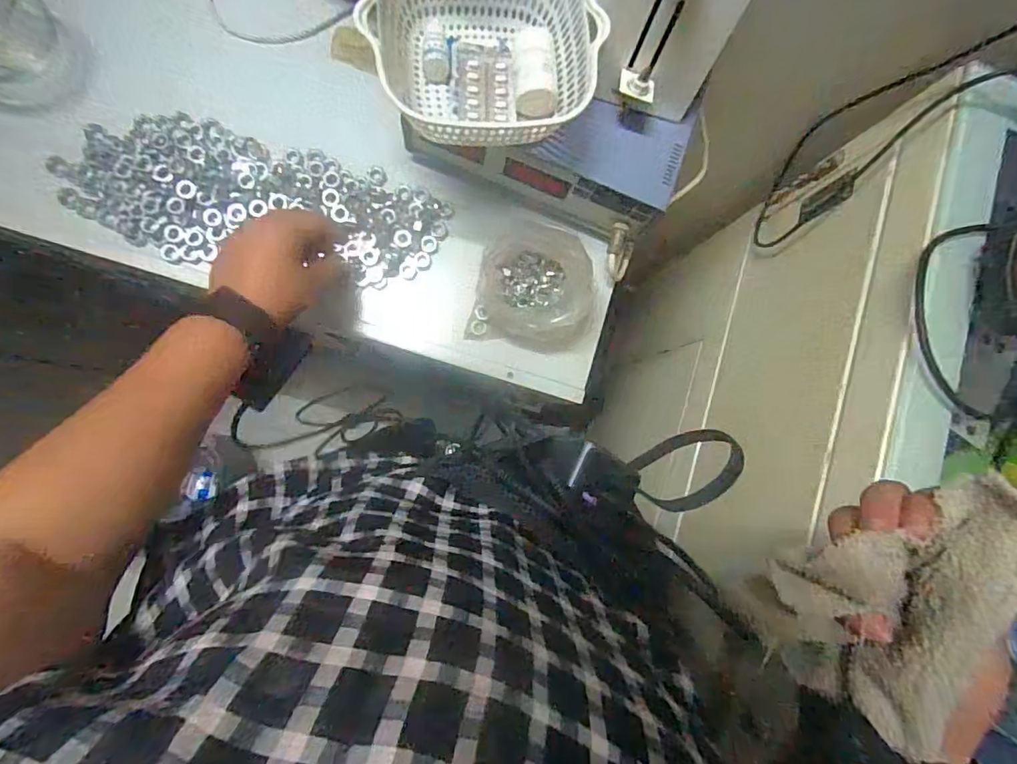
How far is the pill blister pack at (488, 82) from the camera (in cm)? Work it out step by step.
Edges: (484, 43), (484, 122)
Real size: about 6.8 cm
Size in pixels = 122 - 43 = 79 px
Focal length: about 520 px
Distance = focal length * real size / size in pixels = 520 * 6.8 / 79 = 44.8 cm
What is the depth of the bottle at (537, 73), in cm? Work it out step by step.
Edges: (532, 26), (537, 119)
Real size: about 7.7 cm
Size in pixels = sqrt((537 - 532)^2 + (119 - 26)^2) = 93 px
Distance = focal length * real size / size in pixels = 520 * 7.7 / 93 = 43.1 cm
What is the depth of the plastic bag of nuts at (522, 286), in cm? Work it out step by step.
Edges: (529, 220), (530, 349)
Real size: about 12.5 cm
Size in pixels = sqrt((530 - 529)^2 + (349 - 220)^2) = 129 px
Distance = focal length * real size / size in pixels = 520 * 12.5 / 129 = 50.4 cm
